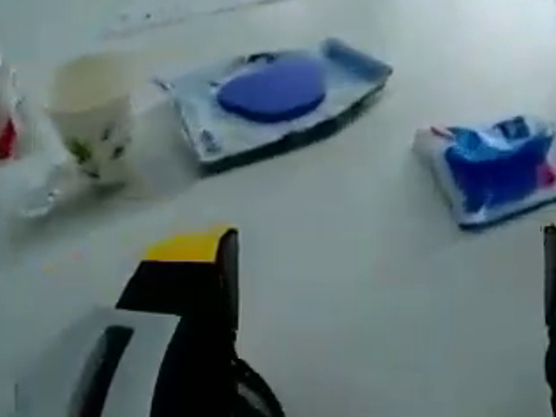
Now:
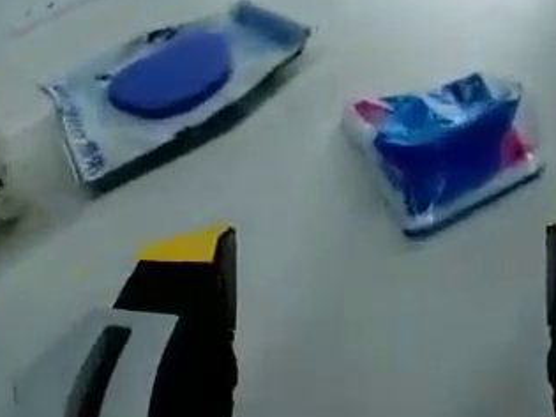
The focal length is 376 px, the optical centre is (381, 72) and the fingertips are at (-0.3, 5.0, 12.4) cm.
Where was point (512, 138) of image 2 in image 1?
[546, 167]
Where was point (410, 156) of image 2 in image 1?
[469, 169]
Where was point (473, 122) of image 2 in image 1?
[517, 151]
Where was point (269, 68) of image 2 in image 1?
[359, 95]
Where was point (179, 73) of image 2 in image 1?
[283, 89]
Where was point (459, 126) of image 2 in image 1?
[506, 152]
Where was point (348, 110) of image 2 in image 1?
[420, 133]
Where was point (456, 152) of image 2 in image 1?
[502, 172]
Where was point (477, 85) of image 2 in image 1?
[520, 126]
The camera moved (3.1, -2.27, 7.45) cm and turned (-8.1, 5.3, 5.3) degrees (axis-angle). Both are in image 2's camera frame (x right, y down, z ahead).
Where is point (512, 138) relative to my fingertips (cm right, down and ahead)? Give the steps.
In image 1: (546, 167)
Lens distortion: too large to triangulate
Estimated depth: about 28.0 cm
Right of the camera: about 10.3 cm
Down from the camera: about 5.2 cm
From the fingertips = (right, down, depth) - fingertips = (10.3, 5.2, 28.0) - (-0.3, 5.0, 12.4) = (10.6, 0.2, 15.6) cm
Between the fingers? no
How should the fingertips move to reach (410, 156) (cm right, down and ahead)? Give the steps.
In image 1: (469, 169)
Lens distortion: small
Corrected for the turn = (469, 169) rotated by (8.1, -5.3, -5.3) degrees = (437, 106)
Disparity in y = 106 - 156 = -50 px
Pixels from centre = 106 - 72 = 34 px
Depth = (focal length * move down - pixels from centre * move ahead) / disparity = (376 * (-2.27) - 34 * 7.45) / (-50) = (-853.52 - 253.3) / (-50) = -1106.82 / (-50) = 22.1 cm
Right of the camera = (x - centre x) * depth / focal length = (410 - 381) * 22.1 / 376 = 1.7 cm
Down from the camera = (y - centre y) * depth / focal length = (156 - 72) * 22.1 / 376 = 4.9 cm
From the fingertips = (right, down, depth) - fingertips = (1.7, 4.9, 22.1) - (-0.3, 5.0, 12.4) = (2.0, -0.1, 9.7) cm
Between the fingers? no
